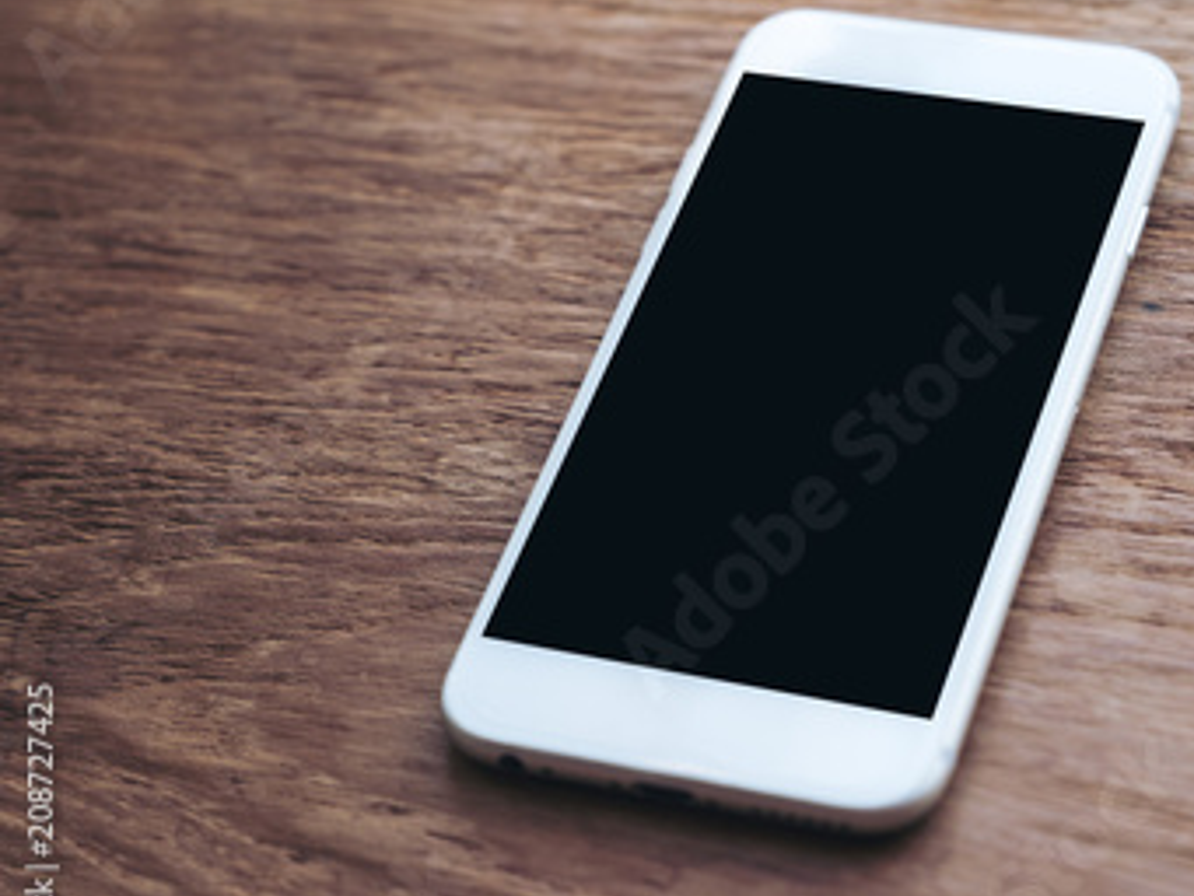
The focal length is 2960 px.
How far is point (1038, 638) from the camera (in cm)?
39.1
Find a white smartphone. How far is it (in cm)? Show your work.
Position in the image: (824, 425)
Opposite edges: (628, 789), (1027, 40)
Size in the image = sqrt((1027 - 628)^2 + (789 - 40)^2) = 849 px
Physical size ≈ 11.8 cm
Depth = focal length * physical size / size in the image = 2960 * 11.8 / 849 = 41.1 cm
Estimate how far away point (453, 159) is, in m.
0.465
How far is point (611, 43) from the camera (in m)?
0.475
